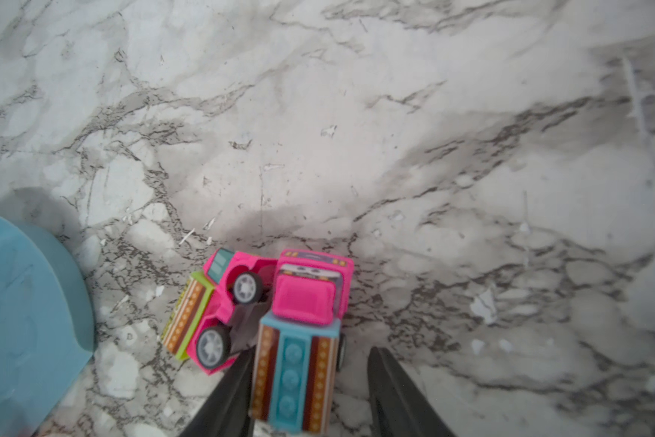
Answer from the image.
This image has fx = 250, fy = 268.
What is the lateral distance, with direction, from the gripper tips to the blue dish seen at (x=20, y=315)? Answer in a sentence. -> Centering the tool tip on the blue dish seen at (x=20, y=315) calls for a sideways translation of 17.4 centimeters left.
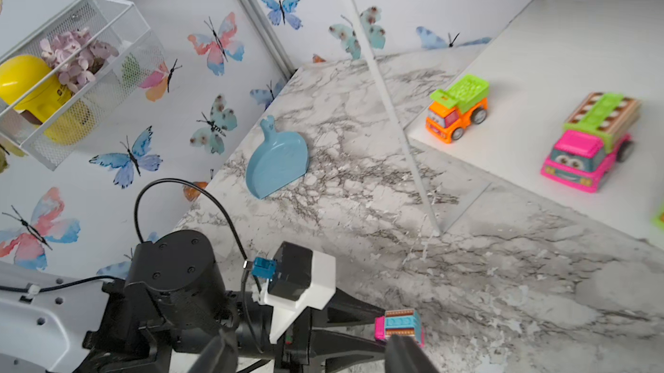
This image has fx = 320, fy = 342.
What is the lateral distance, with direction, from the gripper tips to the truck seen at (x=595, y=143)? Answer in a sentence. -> Centering the tool tip on the truck seen at (x=595, y=143) calls for a sideways translation of 16.6 centimeters right.
